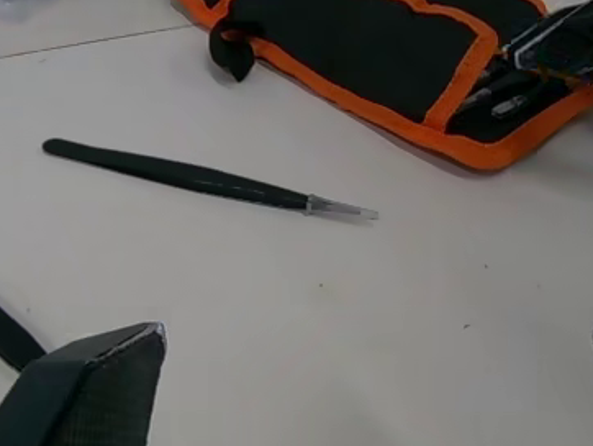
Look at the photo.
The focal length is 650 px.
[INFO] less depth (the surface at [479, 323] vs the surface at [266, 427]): surface at [266, 427]
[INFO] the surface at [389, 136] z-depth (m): 0.271
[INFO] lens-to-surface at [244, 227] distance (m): 0.220
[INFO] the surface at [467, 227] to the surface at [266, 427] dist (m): 0.107
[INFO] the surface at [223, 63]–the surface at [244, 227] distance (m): 0.106
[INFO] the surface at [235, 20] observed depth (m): 0.313
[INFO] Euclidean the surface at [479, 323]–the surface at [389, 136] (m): 0.107
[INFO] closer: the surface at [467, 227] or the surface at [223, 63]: surface at [467, 227]
